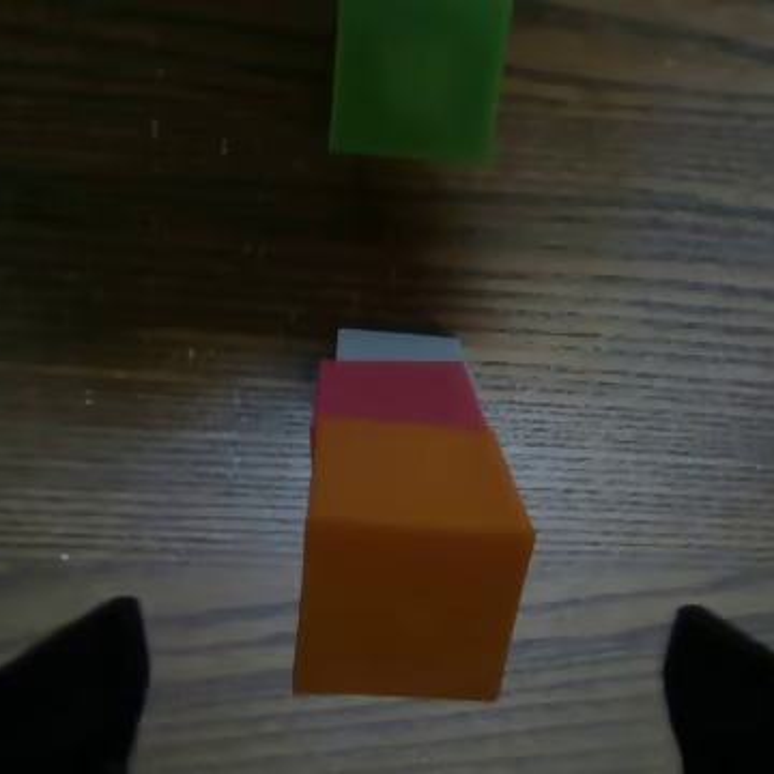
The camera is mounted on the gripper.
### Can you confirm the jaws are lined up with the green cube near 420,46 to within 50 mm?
no

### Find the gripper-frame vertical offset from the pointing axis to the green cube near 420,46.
It's 7.4 cm up.

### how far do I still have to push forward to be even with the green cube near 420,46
Looks like 4.7 cm.

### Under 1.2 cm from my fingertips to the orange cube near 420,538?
no

